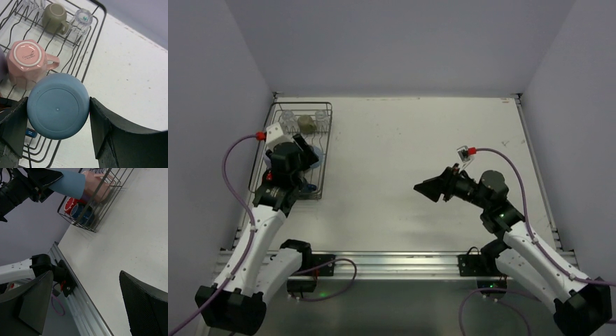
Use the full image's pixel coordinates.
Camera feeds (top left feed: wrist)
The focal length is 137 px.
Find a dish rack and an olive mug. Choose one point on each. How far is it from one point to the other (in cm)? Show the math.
Dish rack: at (94, 45), depth ~ 45.0 cm
Olive mug: at (54, 15), depth ~ 34.3 cm
Difference across the image ~ 13.1 cm
Depth difference = 45.0 - 34.3 = 10.7 cm
Straight-line distance = sqrt(difference across the image**2 + depth difference**2) = sqrt(13.1**2 + 10.7**2) = 16.9 cm
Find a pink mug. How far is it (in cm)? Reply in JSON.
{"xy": [28, 59], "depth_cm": 23.1}
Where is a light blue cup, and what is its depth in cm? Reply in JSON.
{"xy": [57, 101], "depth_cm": 11.9}
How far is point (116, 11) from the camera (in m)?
0.518
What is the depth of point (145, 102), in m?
0.451
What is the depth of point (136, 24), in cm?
53.5
